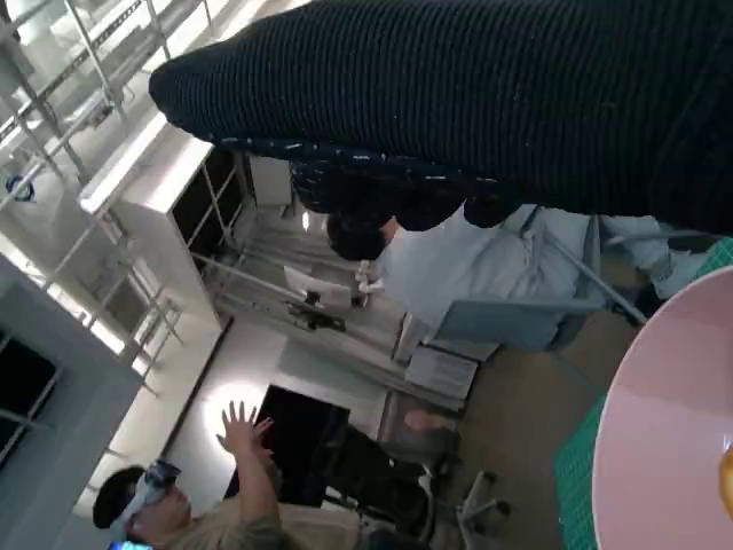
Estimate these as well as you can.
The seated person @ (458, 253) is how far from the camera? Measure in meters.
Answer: 1.338
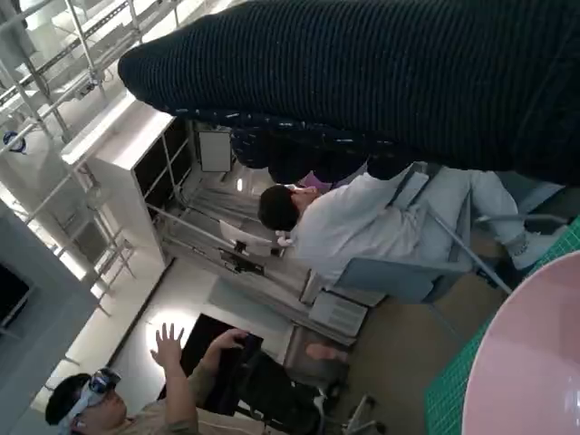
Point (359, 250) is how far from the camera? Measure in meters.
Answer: 1.326
